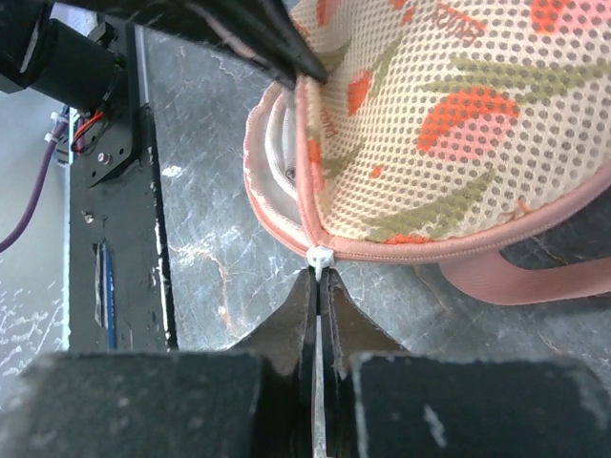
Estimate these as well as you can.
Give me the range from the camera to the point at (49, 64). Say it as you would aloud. Thirty-four centimetres
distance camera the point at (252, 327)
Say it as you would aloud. Twenty-four centimetres
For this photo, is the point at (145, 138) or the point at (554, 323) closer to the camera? The point at (554, 323)
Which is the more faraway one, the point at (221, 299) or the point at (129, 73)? The point at (129, 73)
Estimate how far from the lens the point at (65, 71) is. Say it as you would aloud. Thirty-five centimetres
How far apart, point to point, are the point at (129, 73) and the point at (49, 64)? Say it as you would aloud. Six centimetres
